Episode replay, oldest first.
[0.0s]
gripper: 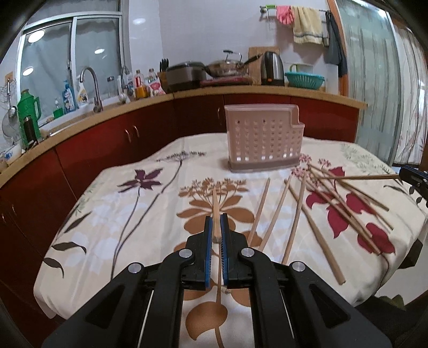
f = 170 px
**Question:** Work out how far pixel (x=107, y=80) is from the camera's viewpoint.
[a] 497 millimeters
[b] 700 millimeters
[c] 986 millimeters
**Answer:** c

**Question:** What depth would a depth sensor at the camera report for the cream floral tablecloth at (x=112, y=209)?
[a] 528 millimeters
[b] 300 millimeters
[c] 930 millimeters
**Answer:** b

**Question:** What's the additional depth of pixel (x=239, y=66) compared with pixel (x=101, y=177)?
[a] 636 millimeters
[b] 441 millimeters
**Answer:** b

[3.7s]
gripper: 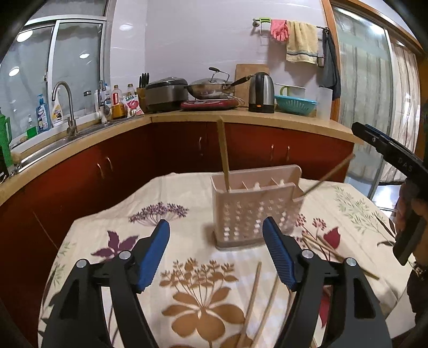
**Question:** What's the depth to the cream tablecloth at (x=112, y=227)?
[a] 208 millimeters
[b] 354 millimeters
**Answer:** b

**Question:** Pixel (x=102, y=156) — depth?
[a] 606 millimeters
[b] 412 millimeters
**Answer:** a

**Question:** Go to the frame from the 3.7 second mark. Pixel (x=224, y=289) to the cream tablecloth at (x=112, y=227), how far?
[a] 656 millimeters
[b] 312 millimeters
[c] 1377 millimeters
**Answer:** b

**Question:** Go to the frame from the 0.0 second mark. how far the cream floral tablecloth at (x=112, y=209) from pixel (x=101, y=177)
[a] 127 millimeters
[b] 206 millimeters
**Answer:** b

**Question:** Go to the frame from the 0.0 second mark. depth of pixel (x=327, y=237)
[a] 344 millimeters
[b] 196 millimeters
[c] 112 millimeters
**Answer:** b

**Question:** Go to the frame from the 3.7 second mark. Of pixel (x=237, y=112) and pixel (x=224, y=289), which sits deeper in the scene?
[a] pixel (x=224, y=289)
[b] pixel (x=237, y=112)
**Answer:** b

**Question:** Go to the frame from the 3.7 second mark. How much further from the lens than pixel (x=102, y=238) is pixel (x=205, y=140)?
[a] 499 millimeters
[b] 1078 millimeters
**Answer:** a

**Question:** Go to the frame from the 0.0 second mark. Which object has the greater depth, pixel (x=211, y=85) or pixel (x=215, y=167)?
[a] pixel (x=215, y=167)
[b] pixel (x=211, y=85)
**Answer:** b

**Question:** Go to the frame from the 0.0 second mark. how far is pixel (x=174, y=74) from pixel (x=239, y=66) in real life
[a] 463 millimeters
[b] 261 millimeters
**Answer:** a

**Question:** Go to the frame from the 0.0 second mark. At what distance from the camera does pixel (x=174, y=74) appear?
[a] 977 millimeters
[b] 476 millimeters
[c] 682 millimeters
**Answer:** a

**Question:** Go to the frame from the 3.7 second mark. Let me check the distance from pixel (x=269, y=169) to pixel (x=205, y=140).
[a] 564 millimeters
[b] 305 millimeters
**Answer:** a

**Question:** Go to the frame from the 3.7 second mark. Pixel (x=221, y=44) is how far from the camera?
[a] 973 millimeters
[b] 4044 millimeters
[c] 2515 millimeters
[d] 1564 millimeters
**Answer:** a

